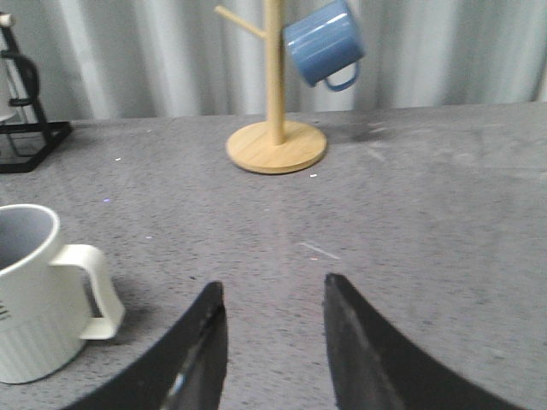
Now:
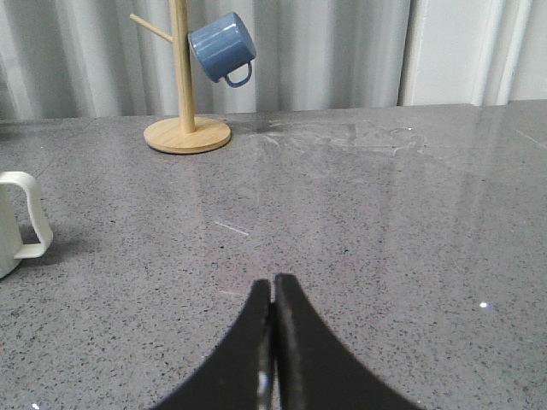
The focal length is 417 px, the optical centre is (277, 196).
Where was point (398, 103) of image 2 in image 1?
[537, 96]
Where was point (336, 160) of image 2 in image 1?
[464, 189]
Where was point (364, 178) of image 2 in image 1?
[509, 224]
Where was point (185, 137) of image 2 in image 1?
[274, 152]
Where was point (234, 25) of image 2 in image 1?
[342, 16]
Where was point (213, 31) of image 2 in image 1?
[314, 24]
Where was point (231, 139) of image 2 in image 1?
[326, 153]
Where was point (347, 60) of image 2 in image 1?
[471, 43]
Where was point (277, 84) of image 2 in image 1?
[379, 75]
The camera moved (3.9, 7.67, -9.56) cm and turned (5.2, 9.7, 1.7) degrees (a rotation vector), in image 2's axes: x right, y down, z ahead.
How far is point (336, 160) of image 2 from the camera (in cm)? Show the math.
Match in image 1: (464, 189)
Lens distortion: small
Without the rotation = (464, 189) rotated by (-5.2, -9.7, -1.7) degrees = (385, 222)
Shift in y = 222 − 160 = 62 px
Pixels from centre = 222 − 196 = 26 px
Depth = (focal length × move down − pixels from centre × move ahead) / shift = (417 × 7.67 − 26 × (-9.56)) / 62 = (3198.39 − (-248.56)) / 62 = 3446.95 / 62 = 55.6 cm
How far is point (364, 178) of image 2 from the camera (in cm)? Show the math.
Match in image 1: (509, 224)
Lens distortion: small
Without the rotation = (509, 224) rotated by (-5.2, -9.7, -1.7) degrees = (427, 253)
Shift in y = 253 − 178 = 75 px
Pixels from centre = 253 − 196 = 57 px
Depth = (focal length × move down − pixels from centre × move ahead) / shift = (417 × 7.67 − 57 × (-9.56)) / 75 = (3198.39 − (-544.92)) / 75 = 3743.31 / 75 = 49.9 cm
